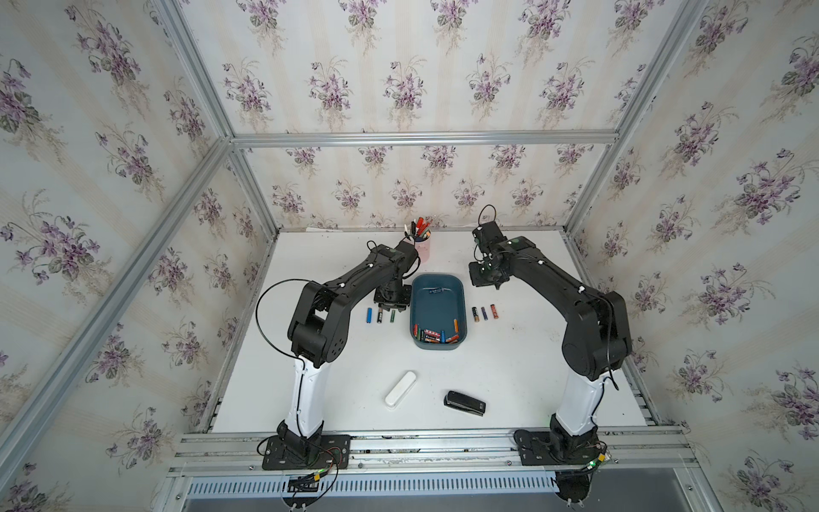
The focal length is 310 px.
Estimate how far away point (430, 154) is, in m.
1.045
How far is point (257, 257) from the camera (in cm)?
115.4
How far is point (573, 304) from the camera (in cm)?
51.6
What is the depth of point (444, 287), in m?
1.043
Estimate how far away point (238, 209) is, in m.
1.046
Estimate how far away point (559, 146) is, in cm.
102.1
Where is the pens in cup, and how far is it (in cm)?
(419, 231), 108.6 cm
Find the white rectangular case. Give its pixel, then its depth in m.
(393, 397), 0.796 m
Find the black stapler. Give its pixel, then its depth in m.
(453, 399), 0.791 m
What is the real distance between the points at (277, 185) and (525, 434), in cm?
108.2
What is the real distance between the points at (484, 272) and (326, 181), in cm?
65.8
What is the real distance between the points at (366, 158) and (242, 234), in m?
0.499
